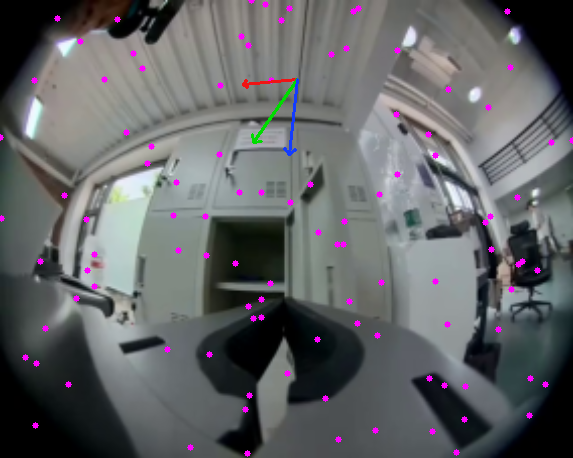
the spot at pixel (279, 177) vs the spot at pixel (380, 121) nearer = spot at pixel (279, 177)
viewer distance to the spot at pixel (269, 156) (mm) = 481
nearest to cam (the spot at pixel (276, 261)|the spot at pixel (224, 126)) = spot at pixel (276, 261)
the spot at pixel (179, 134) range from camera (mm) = 1127
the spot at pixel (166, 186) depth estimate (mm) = 436
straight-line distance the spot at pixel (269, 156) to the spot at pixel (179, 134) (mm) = 1579
